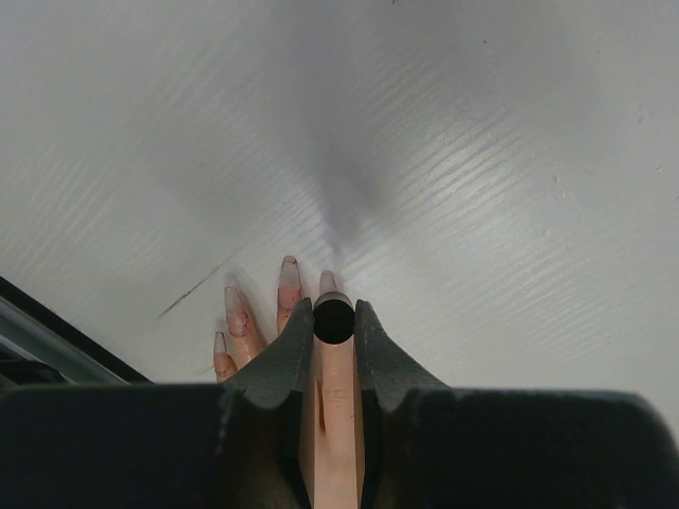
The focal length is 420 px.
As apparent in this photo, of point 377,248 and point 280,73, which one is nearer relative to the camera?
point 280,73

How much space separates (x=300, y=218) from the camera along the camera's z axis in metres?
0.171

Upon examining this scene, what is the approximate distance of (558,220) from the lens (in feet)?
0.527

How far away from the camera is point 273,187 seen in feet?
0.540

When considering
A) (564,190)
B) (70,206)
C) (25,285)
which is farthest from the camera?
(25,285)

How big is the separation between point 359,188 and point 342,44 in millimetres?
51

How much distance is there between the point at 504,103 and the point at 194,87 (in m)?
0.108

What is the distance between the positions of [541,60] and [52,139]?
0.595 feet

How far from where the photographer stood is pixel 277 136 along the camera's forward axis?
154 millimetres

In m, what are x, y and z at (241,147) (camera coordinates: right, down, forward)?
(-0.038, -0.043, 0.157)

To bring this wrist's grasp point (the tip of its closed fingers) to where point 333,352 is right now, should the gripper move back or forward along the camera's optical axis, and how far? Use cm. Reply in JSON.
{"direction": "forward", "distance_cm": 2.9}

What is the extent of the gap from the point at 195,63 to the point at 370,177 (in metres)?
0.073

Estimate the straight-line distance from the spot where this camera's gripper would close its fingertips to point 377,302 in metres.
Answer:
0.043

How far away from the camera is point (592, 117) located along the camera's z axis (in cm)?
14.0

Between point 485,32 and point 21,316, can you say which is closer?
point 485,32

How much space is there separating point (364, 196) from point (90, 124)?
0.355 ft

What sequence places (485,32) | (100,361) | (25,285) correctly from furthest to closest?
(100,361) > (25,285) > (485,32)

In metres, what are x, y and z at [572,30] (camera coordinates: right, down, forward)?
(0.072, -0.072, 0.128)

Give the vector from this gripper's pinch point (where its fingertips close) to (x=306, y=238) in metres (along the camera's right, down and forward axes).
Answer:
(-0.013, -0.027, 0.025)

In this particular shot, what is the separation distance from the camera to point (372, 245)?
17.4 cm

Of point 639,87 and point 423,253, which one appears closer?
point 639,87

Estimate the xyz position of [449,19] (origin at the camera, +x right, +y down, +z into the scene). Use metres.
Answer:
(0.034, -0.076, 0.130)

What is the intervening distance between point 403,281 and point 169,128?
11.2cm

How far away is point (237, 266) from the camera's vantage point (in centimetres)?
18.5

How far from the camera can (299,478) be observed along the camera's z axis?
6.5 cm

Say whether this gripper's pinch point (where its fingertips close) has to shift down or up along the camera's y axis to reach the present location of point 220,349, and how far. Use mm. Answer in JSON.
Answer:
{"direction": "down", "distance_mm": 25}

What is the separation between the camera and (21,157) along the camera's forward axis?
0.547ft
